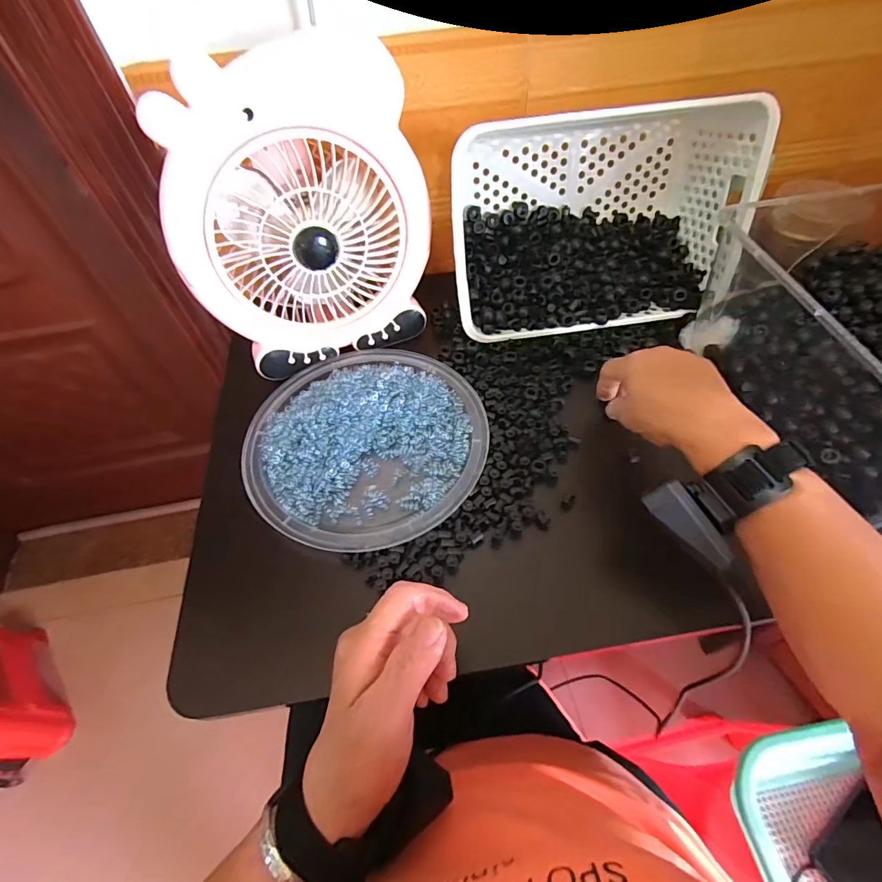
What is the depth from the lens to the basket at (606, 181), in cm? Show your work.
Edge pixels: (451, 222), (764, 187)
Physical size across the line of sight ≈ 35.1 cm
Size in pixels = √((764 − 451)² + (222 − 187)²) = 315 px
Focal length ≈ 450 px
Depth = focal length × physical size ÷ size in pixels = 450 × 35.1 ÷ 315 = 50.1 cm
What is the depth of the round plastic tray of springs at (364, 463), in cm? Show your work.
Edge pixels: (241, 449), (489, 447)
Physical size across the line of sight ≈ 24.3 cm
Size in pixels = √((489 − 241)² + (449 − 447)²) = 248 px
Depth = focal length × physical size ÷ size in pixels = 450 × 24.3 ÷ 248 = 44.1 cm
